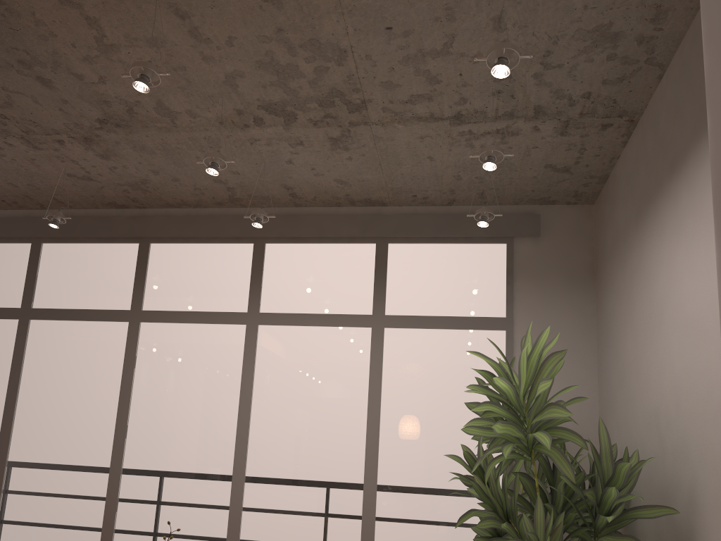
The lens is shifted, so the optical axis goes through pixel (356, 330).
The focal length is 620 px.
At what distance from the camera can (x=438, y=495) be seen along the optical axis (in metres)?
4.51

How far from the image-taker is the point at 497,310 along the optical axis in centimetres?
472

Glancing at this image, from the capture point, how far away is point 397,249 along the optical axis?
494 centimetres

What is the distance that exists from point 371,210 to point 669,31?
2587 millimetres

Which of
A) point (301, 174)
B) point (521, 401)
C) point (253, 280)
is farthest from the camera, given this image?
point (253, 280)

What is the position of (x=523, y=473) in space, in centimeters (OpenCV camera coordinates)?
(92, 79, 343)

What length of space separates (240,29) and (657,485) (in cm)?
306

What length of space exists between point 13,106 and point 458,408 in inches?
140

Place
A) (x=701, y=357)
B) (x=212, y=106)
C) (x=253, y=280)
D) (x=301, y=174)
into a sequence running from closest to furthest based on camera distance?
(x=701, y=357), (x=212, y=106), (x=301, y=174), (x=253, y=280)

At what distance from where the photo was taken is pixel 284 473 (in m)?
4.72

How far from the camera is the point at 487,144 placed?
13.0ft

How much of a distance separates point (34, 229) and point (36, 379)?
1.32 metres

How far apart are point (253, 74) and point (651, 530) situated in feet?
10.5

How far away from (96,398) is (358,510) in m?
2.34

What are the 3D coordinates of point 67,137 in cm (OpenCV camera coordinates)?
(-195, -130, 419)

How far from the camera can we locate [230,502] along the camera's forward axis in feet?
15.5

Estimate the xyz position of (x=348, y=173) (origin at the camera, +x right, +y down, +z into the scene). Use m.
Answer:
(-0.05, -1.14, 4.49)

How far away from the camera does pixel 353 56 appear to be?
3165 mm

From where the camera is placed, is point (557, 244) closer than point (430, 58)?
No

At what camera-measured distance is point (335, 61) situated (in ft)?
10.6

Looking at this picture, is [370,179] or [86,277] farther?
[86,277]

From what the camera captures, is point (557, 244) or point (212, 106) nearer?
point (212, 106)

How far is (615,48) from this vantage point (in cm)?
300
